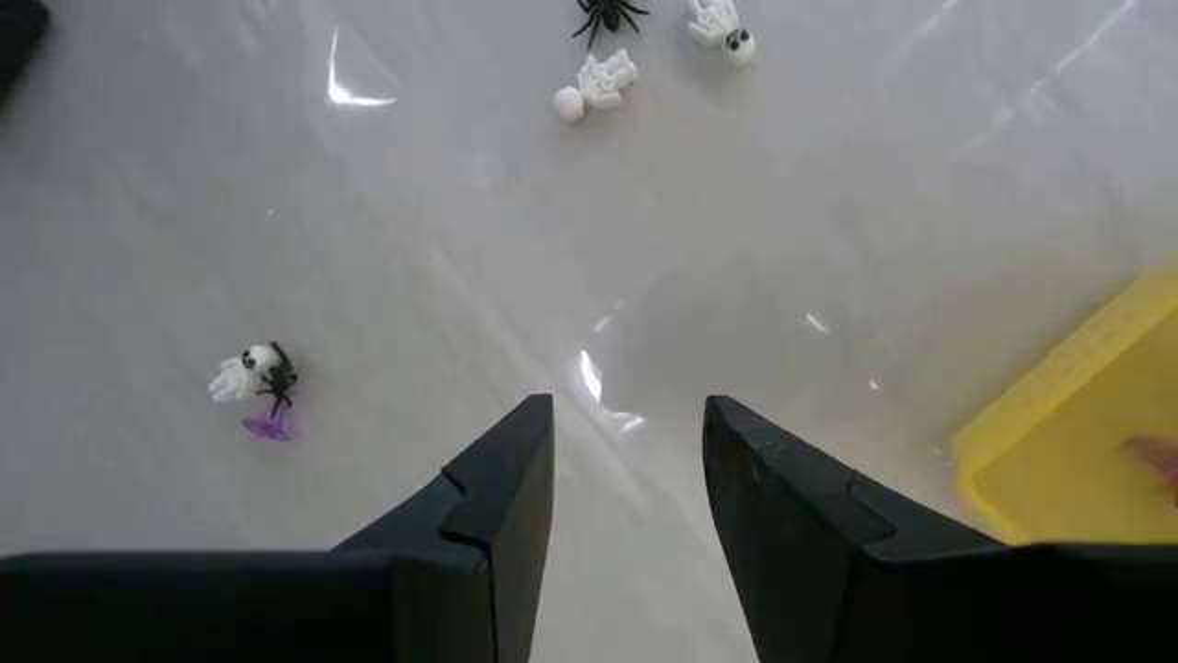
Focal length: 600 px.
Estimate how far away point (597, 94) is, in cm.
23.0
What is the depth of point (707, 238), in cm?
23.2
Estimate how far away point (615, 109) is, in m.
0.24
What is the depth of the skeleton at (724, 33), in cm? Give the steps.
Actual span: about 2.2 cm
Edges: (691, 33), (750, 33)
Apparent span = 750 - 691 = 59 px
Distance from the camera = focal length * actual span / apparent span = 600 * 2.2 / 59 = 22.4 cm
